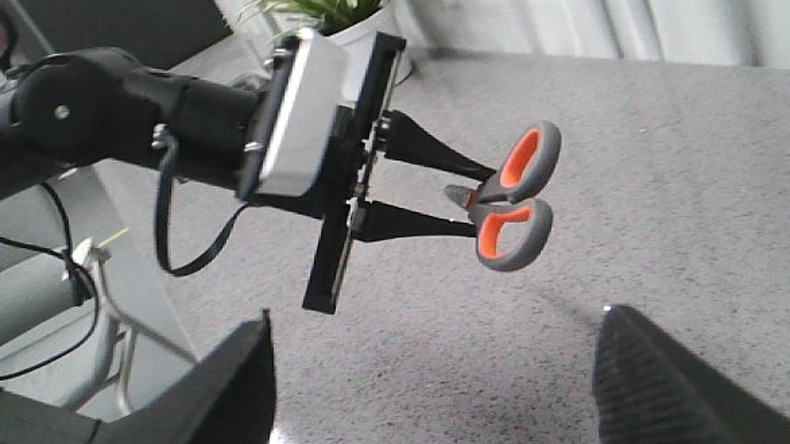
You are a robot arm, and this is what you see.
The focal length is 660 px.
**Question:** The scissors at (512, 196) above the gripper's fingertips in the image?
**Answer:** Yes.

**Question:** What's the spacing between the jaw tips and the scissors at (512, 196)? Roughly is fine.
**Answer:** Something like 23 cm.

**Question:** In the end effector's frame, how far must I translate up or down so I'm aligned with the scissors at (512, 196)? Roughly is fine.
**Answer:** The gripper should go 5 cm down.

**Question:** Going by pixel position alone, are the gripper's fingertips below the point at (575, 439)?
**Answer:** No.

